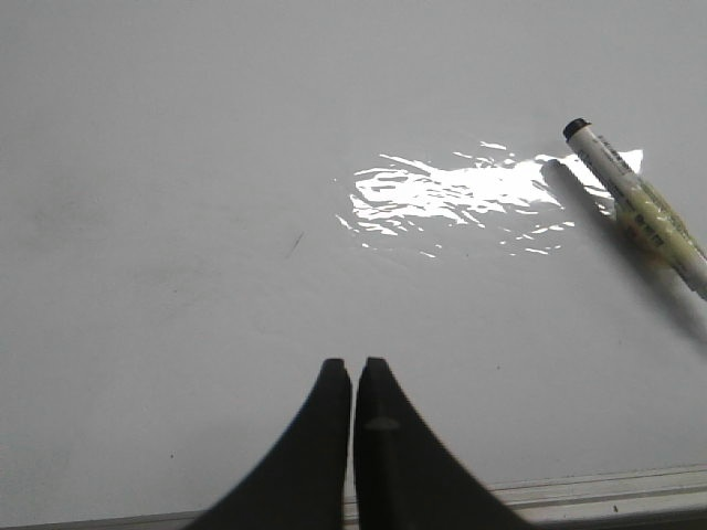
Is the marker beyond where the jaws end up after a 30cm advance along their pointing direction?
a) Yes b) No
b)
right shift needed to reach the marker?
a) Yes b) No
a)
